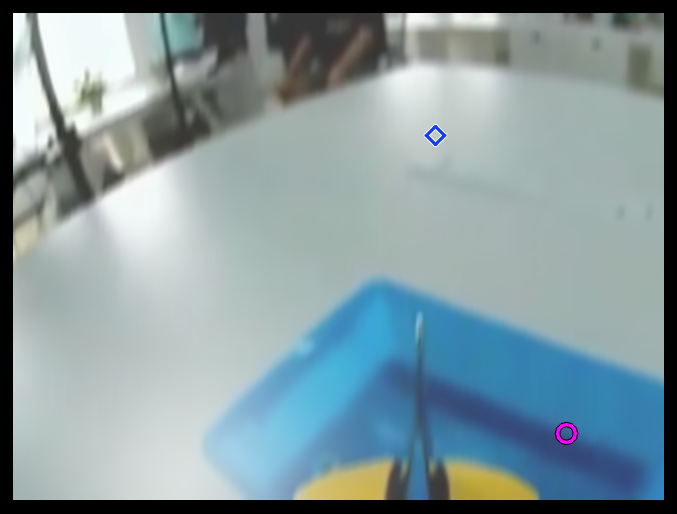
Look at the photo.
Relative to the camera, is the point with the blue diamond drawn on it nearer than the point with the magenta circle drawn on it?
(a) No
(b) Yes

a

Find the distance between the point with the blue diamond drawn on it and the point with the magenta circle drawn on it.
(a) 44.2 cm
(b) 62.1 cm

a

